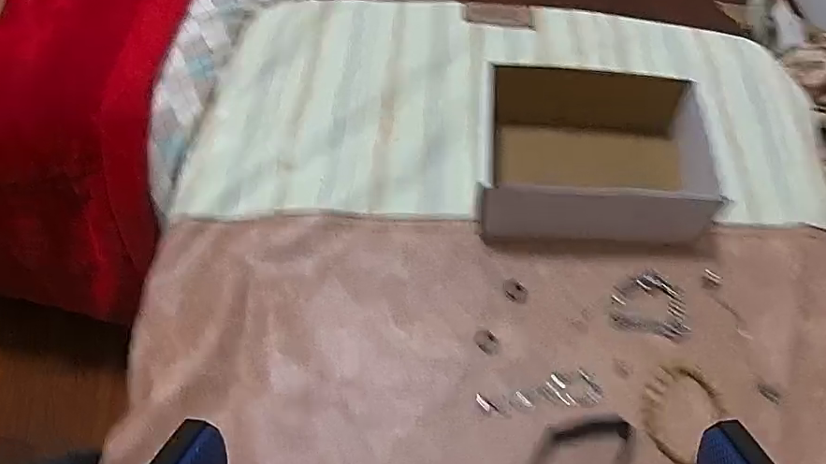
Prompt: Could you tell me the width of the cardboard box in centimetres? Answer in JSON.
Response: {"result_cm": 18.3}

